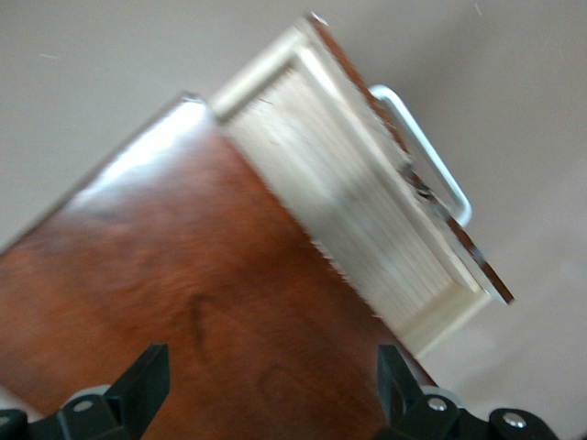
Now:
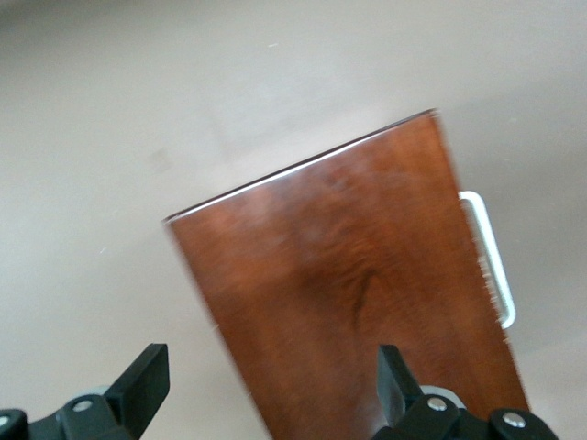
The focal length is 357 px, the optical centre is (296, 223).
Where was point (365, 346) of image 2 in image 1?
[226, 376]
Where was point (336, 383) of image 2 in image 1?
[212, 424]
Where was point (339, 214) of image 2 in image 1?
[132, 248]
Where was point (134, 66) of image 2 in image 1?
out of view
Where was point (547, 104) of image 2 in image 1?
[377, 36]
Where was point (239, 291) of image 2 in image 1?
[53, 371]
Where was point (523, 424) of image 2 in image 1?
on the gripper
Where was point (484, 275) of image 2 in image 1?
[325, 258]
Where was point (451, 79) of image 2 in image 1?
[268, 36]
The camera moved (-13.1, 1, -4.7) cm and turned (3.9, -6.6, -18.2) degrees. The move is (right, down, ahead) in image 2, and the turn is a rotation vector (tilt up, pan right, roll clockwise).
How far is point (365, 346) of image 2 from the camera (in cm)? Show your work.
Same point in image 1: (226, 376)
Lens distortion: small
Without the rotation = (226, 376) rotated by (-3.9, 6.6, 18.2) degrees = (218, 378)
Shift in x = 218 - 365 = -147 px
Pixels from centre = 218 - 296 = -78 px
Depth = (focal length * move right - pixels from centre * move ahead) / shift = (357 * (-13.1) - (-78) * (-4.7)) / (-147) = (-4676.7 - 366.6) / (-147) = -5043.3 / (-147) = 34.3 cm
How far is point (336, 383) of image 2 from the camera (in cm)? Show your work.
Same point in image 1: (212, 424)
Lens distortion: small
Without the rotation = (212, 424) rotated by (-3.9, 6.6, 18.2) degrees = (189, 419)
Shift in x = 189 - 336 = -147 px
Pixels from centre = 189 - 296 = -107 px
Depth = (focal length * move right - pixels from centre * move ahead) / shift = (357 * (-13.1) - (-107) * (-4.7)) / (-147) = (-4676.7 - 502.9) / (-147) = -5179.6 / (-147) = 35.2 cm
